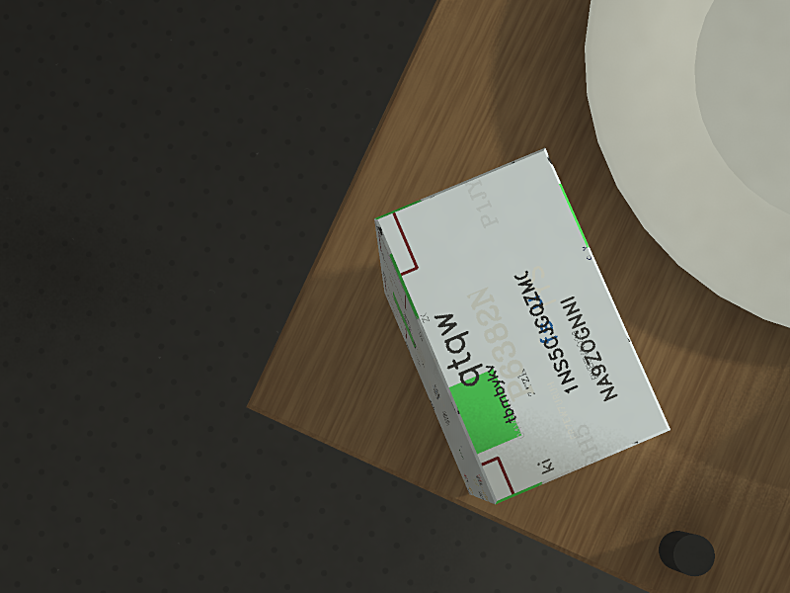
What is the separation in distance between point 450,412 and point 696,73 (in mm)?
227

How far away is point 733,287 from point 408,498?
2.683 ft

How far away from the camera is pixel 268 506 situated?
4.325ft

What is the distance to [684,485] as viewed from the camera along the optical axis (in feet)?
1.794

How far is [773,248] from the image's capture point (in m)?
0.549

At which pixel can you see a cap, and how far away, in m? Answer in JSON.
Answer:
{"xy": [686, 552], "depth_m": 0.513}

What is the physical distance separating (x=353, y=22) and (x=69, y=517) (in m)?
0.584

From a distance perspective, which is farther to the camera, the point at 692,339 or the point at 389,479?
the point at 389,479

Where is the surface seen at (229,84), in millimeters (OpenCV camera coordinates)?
(-173, -221, 1376)

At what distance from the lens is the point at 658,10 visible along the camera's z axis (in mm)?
562

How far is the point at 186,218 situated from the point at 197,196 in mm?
27

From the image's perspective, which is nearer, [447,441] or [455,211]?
[455,211]

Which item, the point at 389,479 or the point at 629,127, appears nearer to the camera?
the point at 629,127

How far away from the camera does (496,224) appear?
15.44 inches

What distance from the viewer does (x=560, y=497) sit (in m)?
0.547

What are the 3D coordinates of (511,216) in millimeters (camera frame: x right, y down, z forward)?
(35, -24, 393)

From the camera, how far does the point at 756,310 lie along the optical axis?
53.3cm

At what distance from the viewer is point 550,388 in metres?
0.386
